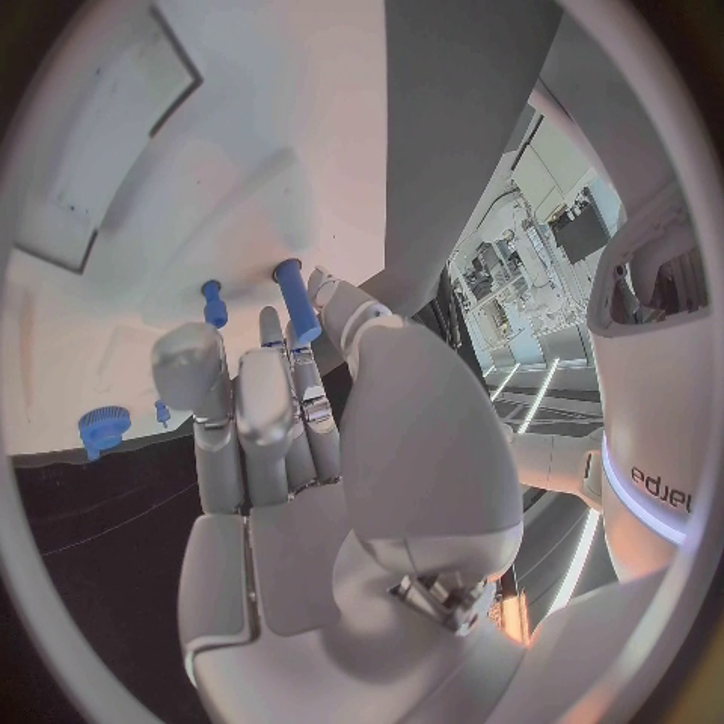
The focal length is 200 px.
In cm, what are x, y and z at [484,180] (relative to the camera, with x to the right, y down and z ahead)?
(14.5, -16.1, 16.4)

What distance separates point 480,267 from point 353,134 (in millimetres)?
3816

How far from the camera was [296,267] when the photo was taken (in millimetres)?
123

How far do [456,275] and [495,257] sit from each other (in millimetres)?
851

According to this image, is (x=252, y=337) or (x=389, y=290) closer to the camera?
(x=252, y=337)

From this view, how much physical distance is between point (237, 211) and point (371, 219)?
9.9cm

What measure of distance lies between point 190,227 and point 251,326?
10.3cm

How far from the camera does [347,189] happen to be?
105 mm

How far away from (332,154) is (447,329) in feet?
2.112

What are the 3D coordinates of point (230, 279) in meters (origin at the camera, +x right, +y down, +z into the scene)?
(-0.075, -0.039, 0.105)

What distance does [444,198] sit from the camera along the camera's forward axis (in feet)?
0.539

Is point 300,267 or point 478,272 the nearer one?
point 300,267

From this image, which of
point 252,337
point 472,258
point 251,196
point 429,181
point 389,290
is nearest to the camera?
point 251,196

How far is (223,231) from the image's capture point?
0.258ft

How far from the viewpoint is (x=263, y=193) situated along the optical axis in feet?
0.254

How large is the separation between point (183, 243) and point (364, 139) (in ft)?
0.320

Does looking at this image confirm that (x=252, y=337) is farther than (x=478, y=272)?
No

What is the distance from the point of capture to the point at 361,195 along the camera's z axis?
0.115 m

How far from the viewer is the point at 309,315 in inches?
4.74

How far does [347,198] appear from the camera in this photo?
0.364ft

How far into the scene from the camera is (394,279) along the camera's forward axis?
0.918ft

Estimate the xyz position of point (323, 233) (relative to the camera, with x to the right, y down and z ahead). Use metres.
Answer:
(-0.021, -0.069, 0.126)

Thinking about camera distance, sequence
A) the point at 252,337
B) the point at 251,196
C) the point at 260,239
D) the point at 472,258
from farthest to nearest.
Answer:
1. the point at 472,258
2. the point at 252,337
3. the point at 260,239
4. the point at 251,196
